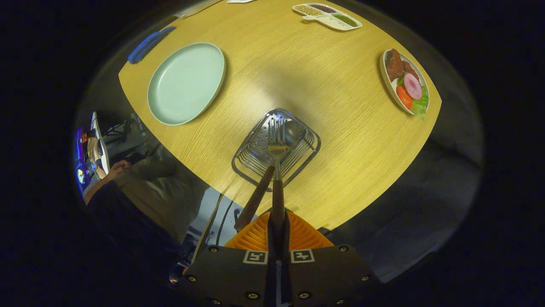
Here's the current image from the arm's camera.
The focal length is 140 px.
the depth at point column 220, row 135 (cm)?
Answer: 25.9
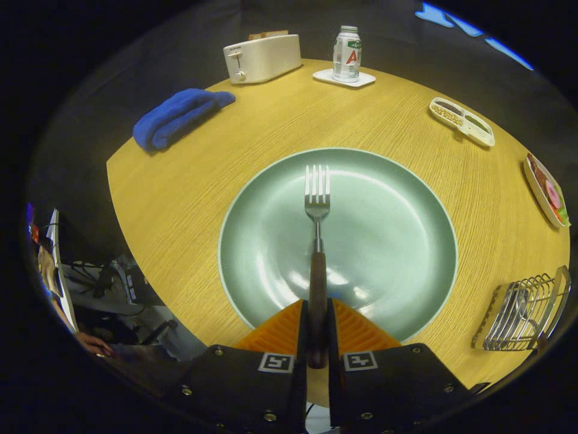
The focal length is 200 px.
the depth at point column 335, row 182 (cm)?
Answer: 19.3
